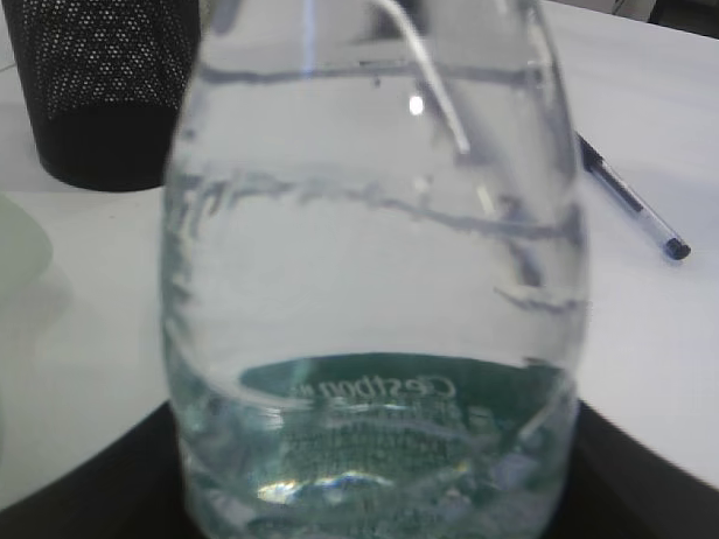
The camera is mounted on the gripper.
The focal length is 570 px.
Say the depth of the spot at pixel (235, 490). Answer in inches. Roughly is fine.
4 inches
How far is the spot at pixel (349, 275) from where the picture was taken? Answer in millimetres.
233 millimetres
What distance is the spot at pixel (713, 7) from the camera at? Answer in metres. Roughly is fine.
3.23 metres
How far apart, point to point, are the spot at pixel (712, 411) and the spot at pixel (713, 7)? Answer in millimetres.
3881 millimetres
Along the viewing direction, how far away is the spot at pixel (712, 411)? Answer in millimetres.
216 millimetres
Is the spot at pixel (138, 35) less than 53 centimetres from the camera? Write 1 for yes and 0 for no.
1
